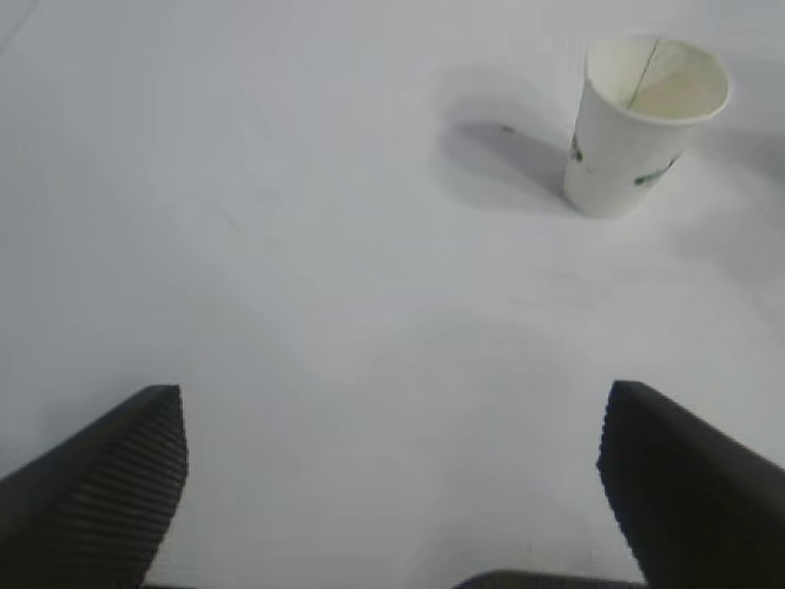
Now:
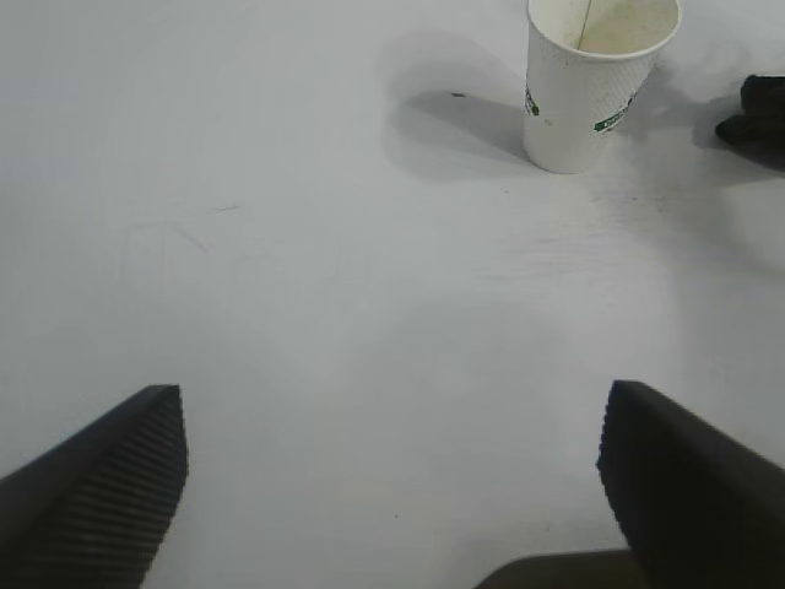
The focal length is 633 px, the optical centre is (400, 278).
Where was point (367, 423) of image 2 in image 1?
[376, 422]
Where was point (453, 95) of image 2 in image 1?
[503, 128]
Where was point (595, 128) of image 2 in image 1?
[634, 182]
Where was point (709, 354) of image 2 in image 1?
[708, 412]
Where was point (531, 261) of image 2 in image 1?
[553, 297]
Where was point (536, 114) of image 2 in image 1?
[579, 161]
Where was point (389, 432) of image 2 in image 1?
[396, 434]
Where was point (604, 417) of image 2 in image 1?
on the gripper
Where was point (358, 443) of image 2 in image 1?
[366, 439]
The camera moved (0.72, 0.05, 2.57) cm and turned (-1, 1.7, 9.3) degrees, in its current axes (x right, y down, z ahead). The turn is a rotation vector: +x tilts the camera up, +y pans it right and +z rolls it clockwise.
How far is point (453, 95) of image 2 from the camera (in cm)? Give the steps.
In image 1: (503, 128)
Lens distortion: small
Corrected for the turn = (503, 128) rotated by (1, -1.7, -9.3) degrees = (458, 104)
Shift in y = 104 - 95 = 9 px, too small to triangulate
Estimated depth ≈ 49.4 cm
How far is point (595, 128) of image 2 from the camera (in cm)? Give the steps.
In image 1: (634, 182)
Lens distortion: small
Corrected for the turn = (634, 182) rotated by (1, -1.7, -9.3) degrees = (594, 137)
Shift in y = 137 - 128 = 9 px, too small to triangulate
Estimated depth ≈ 40.0 cm
